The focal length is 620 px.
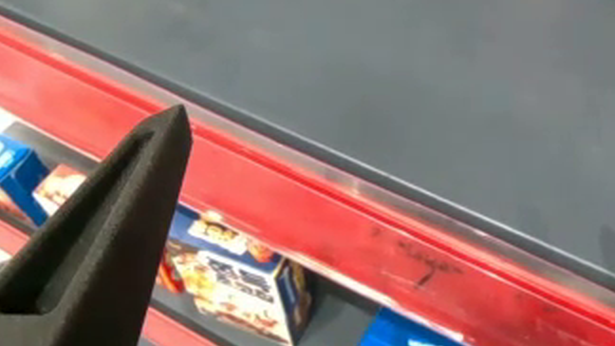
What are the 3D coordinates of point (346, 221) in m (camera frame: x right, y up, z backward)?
(0.018, -0.021, -0.272)

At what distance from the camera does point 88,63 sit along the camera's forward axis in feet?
0.99

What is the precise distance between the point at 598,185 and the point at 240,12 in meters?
0.18

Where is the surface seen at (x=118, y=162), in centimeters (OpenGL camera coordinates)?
(-3.0, 0.2, -10.5)

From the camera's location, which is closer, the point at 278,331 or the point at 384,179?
the point at 384,179

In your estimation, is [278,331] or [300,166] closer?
[300,166]

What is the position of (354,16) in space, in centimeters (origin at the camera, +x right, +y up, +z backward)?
(2.3, 7.6, -29.5)

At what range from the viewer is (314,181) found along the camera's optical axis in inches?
10.52

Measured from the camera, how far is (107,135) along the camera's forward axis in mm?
332

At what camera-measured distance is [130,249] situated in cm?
9.7

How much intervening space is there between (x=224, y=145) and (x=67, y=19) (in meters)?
0.10

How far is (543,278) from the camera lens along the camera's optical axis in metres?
0.23

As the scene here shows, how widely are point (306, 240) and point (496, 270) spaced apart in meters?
0.09

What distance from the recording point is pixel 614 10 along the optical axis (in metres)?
0.28

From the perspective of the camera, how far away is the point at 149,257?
106 millimetres

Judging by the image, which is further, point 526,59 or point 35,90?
point 35,90

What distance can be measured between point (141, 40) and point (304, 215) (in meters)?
0.11

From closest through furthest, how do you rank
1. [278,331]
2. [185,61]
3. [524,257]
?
[524,257] < [185,61] < [278,331]

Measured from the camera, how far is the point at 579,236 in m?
0.23

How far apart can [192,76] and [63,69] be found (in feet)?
0.25

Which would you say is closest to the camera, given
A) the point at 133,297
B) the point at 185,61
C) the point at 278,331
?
the point at 133,297

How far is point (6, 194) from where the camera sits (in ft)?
2.32
